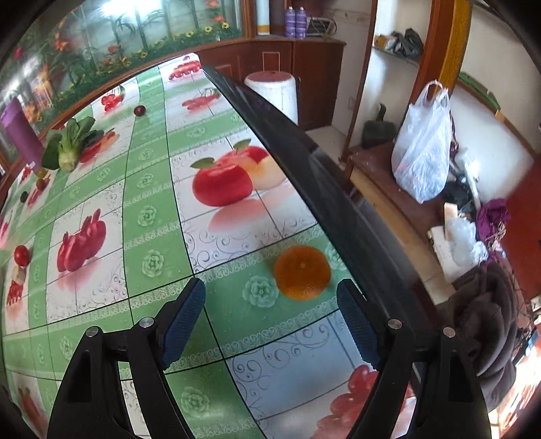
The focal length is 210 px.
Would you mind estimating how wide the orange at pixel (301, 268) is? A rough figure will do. Just about 3 cm.
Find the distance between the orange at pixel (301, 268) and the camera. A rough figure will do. Looks like 11 cm.
